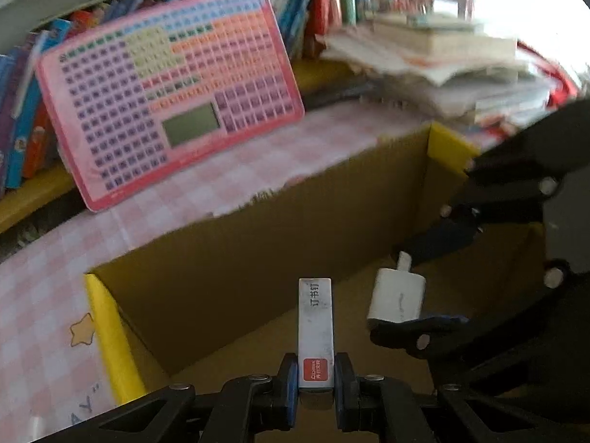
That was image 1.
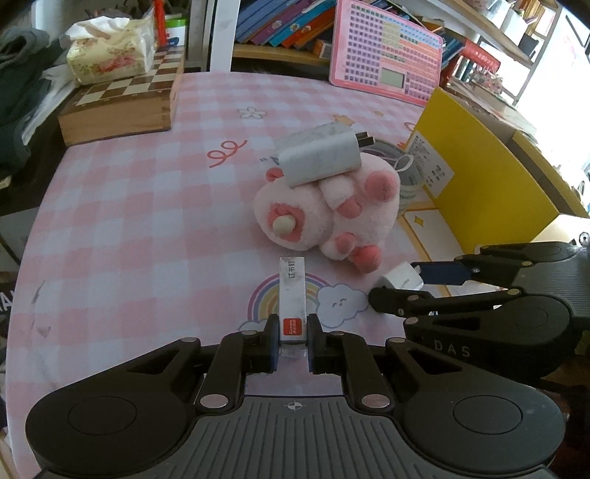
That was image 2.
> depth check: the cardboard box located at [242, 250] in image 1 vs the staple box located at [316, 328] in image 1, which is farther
cardboard box
